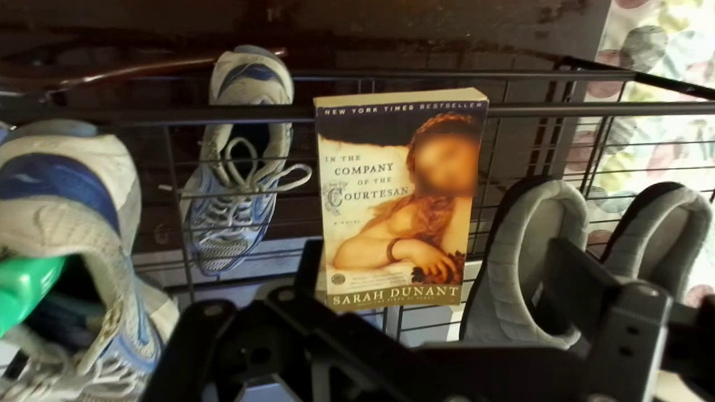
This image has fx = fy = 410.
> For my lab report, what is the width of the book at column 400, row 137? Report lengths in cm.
About 13.2 centimeters across.
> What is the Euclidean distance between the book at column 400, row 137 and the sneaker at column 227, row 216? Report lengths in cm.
My estimate is 23.4 centimeters.
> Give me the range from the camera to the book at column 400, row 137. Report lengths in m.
Approximately 0.316 meters.
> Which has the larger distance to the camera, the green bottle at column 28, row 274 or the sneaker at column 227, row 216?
That would be the sneaker.
